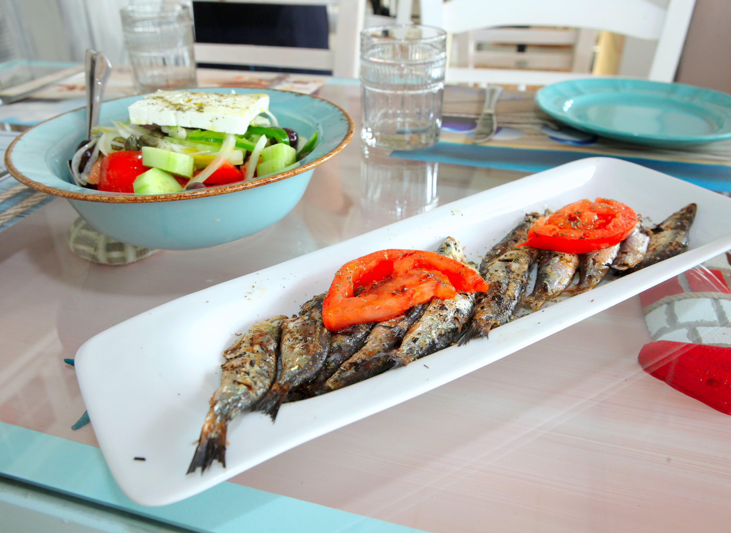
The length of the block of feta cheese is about 3.6 inches.
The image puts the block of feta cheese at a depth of 15.8 inches.
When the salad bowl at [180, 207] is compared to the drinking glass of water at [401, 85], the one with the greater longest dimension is the salad bowl.
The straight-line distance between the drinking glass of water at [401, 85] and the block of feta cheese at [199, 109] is 6.9 inches.
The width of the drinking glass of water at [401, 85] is 2.8 inches.
